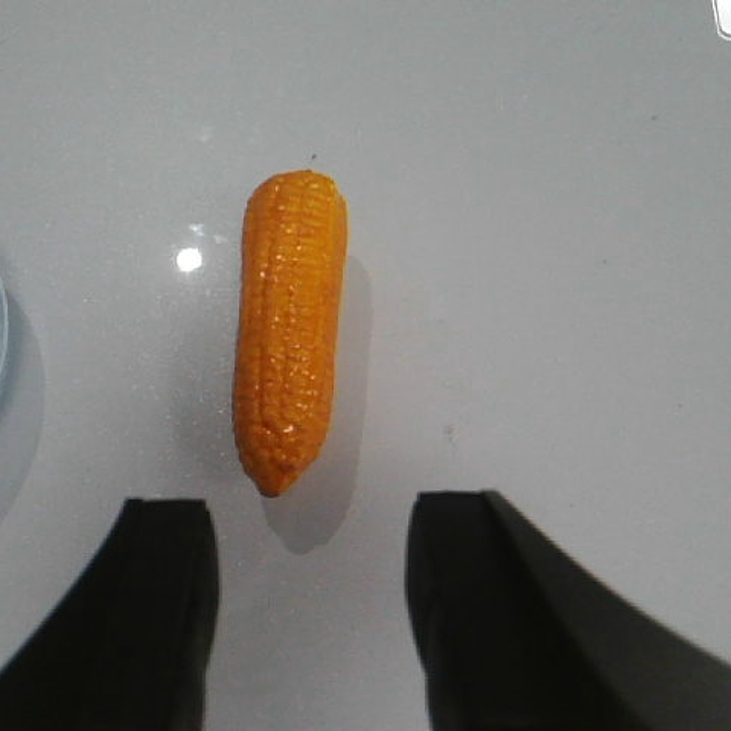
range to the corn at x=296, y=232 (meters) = 0.296
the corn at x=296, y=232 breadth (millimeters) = 37
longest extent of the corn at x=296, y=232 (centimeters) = 13.2
